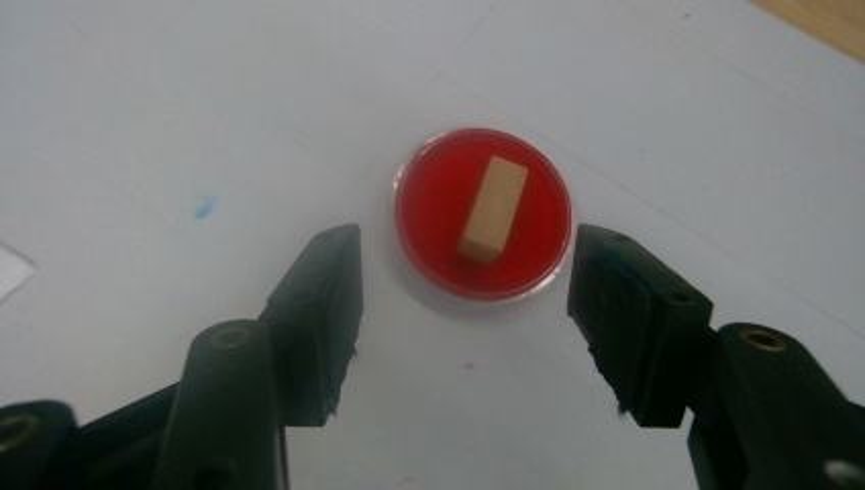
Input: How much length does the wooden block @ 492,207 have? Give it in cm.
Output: 4 cm
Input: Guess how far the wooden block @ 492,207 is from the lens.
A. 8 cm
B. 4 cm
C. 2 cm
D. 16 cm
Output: D. 16 cm
